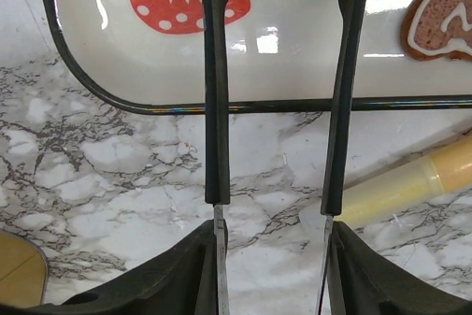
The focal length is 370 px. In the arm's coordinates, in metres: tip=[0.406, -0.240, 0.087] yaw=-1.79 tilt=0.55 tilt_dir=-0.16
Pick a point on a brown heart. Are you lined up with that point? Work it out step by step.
Brown heart: at (460, 11)
Going straight down, the gripper lands at: (284, 178)
Error right in the picture ≈ 0.082 m
Error up in the picture ≈ 0.087 m
Picture right, in the arm's axes = (cos(yaw), sin(yaw)) = (cos(-1.79), sin(-1.79)) = (-0.217, -0.976)
Picture up, in the arm's axes = (-sin(yaw), cos(yaw)) = (0.976, -0.217)
Move = error right * picture right + error up * picture up = 0.082 * (-0.217, -0.976) + 0.087 * (0.976, -0.217) = (0.067, -0.099) m
Goal = tip + move = (0.406, -0.240) + (0.067, -0.099) = (0.473, -0.339) m
Length of the move = sqrt(0.067^2 + (-0.099)^2) = 0.120 m
Lined up (within 0.02 m)? 0.120 >= 0.02, so no
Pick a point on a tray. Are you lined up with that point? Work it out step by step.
Tray: at (298, 56)
Going straight down, the gripper lands at: (284, 178)
Error right in the picture ≈ 0.009 m
Error up in the picture ≈ 0.067 m
Picture right, in the arm's axes = (cos(yaw), sin(yaw)) = (cos(-1.79), sin(-1.79)) = (-0.217, -0.976)
Picture up, in the arm's axes = (-sin(yaw), cos(yaw)) = (0.976, -0.217)
Move = error right * picture right + error up * picture up = 0.009 * (-0.217, -0.976) + 0.067 * (0.976, -0.217) = (0.063, -0.023) m
Goal = tip + move = (0.406, -0.240) + (0.063, -0.023) = (0.469, -0.263) m
Length of the move = sqrt(0.063^2 + (-0.023)^2) = 0.067 m
Lined up (within 0.02 m)? 0.067 >= 0.02, so no
